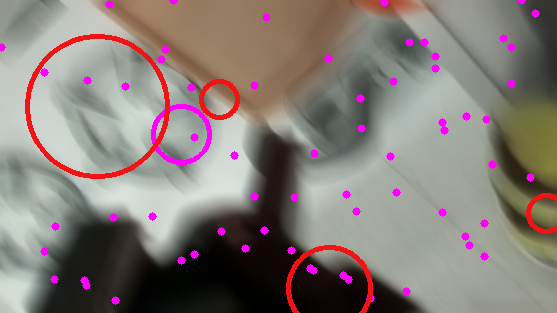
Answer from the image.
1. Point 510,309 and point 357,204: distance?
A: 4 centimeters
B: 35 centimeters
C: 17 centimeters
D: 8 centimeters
B
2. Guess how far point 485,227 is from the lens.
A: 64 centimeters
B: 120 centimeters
B
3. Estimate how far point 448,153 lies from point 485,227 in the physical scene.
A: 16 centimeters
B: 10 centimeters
A
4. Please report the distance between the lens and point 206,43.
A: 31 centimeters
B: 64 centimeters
B
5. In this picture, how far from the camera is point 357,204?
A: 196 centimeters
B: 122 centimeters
B
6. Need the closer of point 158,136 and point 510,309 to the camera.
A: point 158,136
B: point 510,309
A
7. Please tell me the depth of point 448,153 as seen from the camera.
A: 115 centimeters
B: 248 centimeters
A
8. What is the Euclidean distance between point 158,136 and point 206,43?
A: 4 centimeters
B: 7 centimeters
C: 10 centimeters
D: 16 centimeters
C
